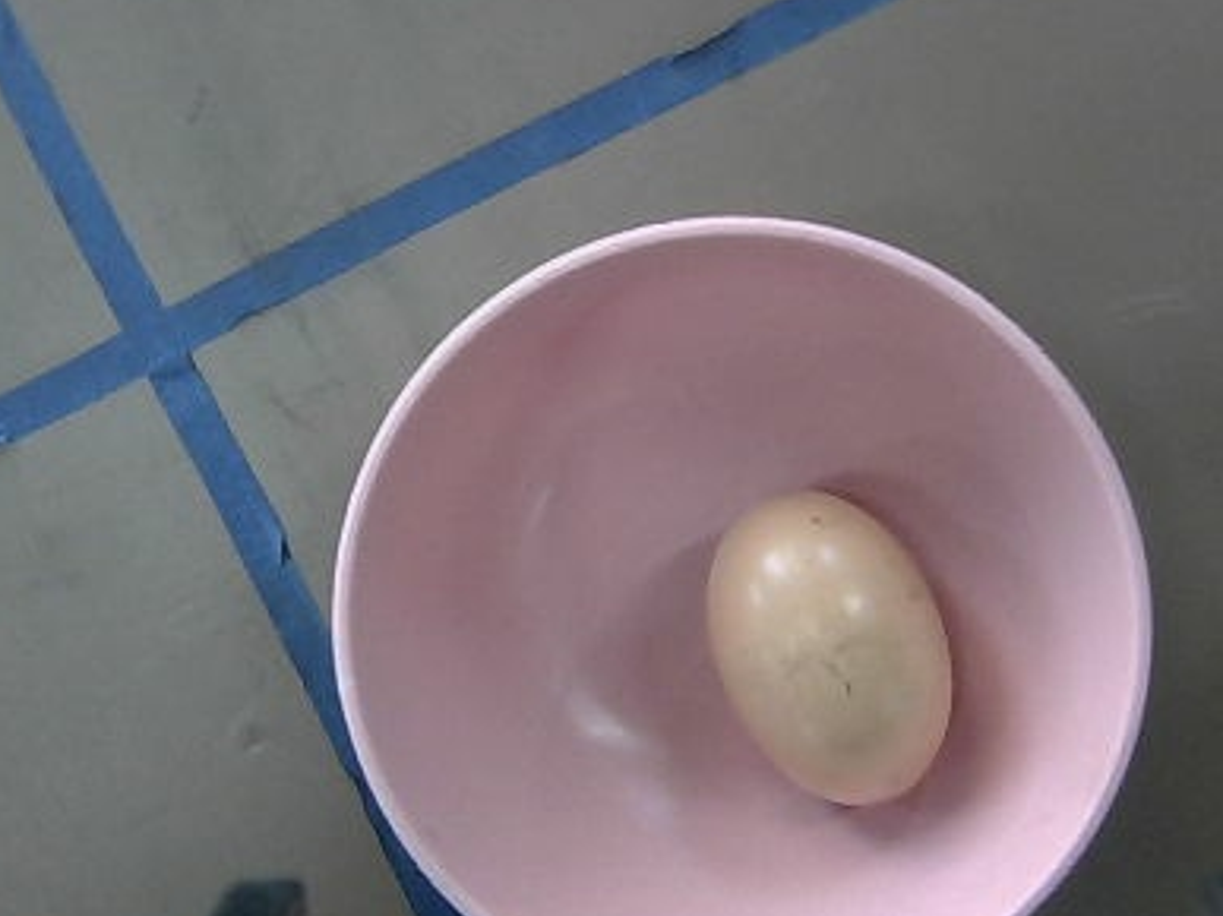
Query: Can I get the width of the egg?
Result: 41 millimetres
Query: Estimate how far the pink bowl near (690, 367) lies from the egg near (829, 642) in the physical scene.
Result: 61 millimetres
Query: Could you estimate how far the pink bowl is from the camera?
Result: 286 millimetres
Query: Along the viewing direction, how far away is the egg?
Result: 257 millimetres
